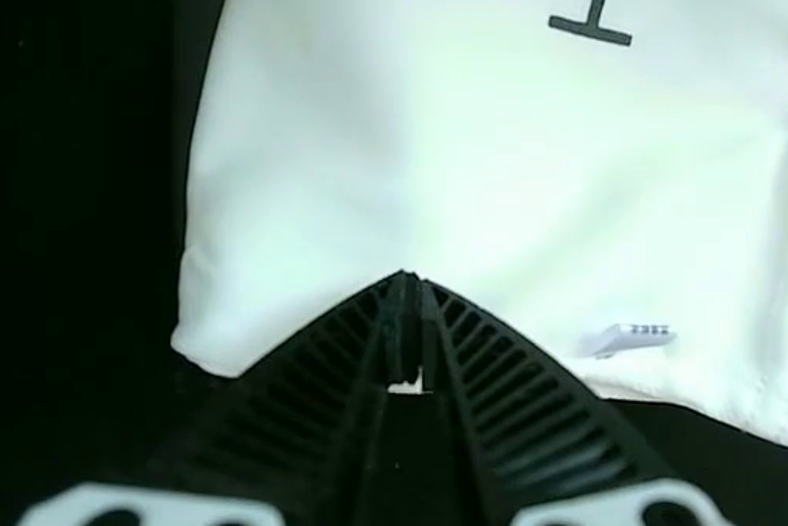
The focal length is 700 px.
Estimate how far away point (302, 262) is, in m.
0.143
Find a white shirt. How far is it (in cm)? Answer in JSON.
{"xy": [571, 130], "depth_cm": 14.7}
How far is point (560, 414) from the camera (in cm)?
9.7
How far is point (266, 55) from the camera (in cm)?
14.0
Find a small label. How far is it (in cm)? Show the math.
Location: (629, 337)
Edge pixels: (578, 348), (670, 328)
Size in pixels = √((670 − 578)² + (348 − 328)²) = 94 px
True size ≈ 2.1 cm
Distance from the camera = focal length × true size ÷ size in pixels = 700 × 2.1 ÷ 94 = 15.6 cm
